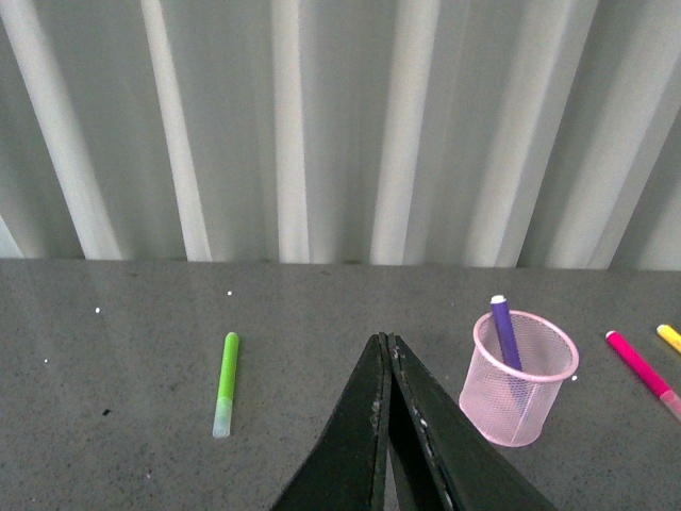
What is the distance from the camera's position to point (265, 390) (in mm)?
443

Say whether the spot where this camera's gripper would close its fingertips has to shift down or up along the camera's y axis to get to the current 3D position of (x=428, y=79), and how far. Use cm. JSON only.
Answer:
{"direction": "up", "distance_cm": 24.6}

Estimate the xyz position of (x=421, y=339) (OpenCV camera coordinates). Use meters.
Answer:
(0.101, 0.096, 0.527)

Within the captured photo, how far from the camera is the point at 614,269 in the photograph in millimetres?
701

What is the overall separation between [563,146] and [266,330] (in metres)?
0.493

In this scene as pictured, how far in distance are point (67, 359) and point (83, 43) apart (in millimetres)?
376

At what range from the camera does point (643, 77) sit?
20.91 inches

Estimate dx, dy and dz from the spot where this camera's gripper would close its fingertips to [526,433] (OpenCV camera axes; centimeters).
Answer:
(16.2, 13.7, 28.6)

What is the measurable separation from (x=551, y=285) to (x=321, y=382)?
40.5cm

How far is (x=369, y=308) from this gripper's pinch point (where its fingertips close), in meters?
0.478

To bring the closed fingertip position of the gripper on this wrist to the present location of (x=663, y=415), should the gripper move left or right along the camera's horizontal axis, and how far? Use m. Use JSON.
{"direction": "right", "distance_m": 0.326}

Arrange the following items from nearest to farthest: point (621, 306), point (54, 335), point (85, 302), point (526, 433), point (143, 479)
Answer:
1. point (143, 479)
2. point (526, 433)
3. point (54, 335)
4. point (85, 302)
5. point (621, 306)

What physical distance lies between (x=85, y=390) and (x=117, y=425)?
6.6cm

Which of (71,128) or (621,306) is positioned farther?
(621,306)

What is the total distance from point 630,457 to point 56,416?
543 mm

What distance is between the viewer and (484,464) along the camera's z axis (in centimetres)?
6.1

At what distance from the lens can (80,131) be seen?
1.794 ft

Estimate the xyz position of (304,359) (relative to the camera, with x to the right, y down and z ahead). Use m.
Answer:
(-0.040, 0.111, 0.485)

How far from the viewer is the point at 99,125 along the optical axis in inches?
22.08

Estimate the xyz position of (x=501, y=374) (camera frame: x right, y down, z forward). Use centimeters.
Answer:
(13.6, 9.4, 35.6)

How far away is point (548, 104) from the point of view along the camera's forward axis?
0.542 meters

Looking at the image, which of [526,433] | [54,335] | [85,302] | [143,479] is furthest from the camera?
[85,302]

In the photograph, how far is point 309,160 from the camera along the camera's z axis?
22.35 inches

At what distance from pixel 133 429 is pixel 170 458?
53mm

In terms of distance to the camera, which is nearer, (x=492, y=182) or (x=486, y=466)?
(x=486, y=466)

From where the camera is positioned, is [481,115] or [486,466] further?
[481,115]

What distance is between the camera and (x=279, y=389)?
1.460 ft
